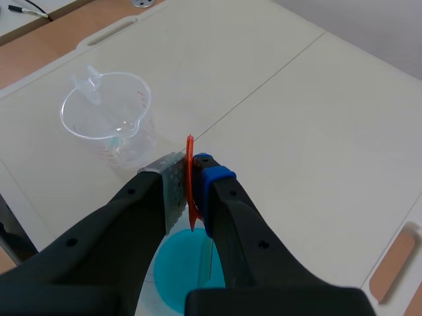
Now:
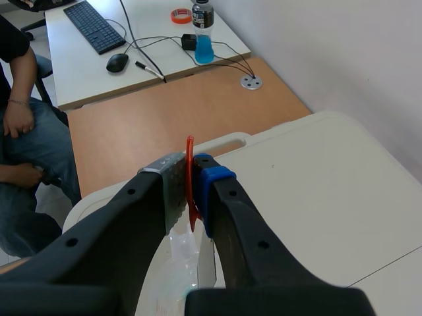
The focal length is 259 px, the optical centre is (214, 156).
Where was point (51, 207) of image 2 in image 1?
out of view
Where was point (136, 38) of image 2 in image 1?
out of view
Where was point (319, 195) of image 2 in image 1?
[213, 41]
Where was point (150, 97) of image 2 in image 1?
[39, 39]
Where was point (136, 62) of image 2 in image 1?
[9, 7]
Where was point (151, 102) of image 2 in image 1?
[43, 42]
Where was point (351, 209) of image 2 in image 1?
[242, 44]
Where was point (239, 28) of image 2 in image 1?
out of view
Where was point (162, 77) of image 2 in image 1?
[46, 15]
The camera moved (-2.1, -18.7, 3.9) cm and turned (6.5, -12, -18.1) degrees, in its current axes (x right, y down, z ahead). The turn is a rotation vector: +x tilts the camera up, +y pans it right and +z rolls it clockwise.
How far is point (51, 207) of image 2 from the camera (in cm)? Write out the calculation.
Match in image 1: out of view, so can't triangulate
Depth by eye ≈ 138.1 cm
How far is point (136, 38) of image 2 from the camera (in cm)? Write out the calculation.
Match in image 1: out of view, so can't triangulate
Depth by eye ≈ 102.7 cm
